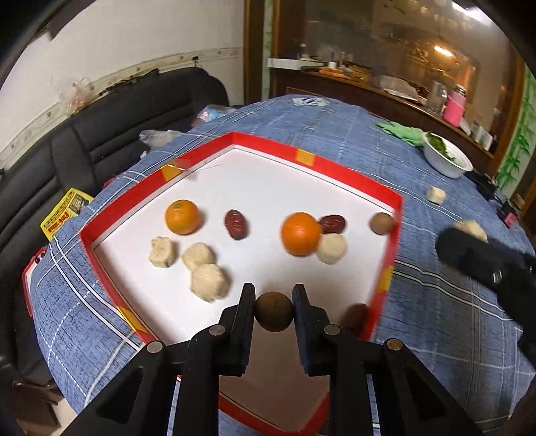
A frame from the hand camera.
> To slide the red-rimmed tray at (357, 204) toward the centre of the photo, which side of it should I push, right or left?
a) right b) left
a
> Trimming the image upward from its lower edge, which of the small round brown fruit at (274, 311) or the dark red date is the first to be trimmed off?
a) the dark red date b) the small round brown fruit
b
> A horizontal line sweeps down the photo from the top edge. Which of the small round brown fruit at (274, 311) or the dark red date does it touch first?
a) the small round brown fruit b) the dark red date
b
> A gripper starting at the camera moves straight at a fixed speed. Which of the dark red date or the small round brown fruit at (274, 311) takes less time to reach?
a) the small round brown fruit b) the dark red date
a
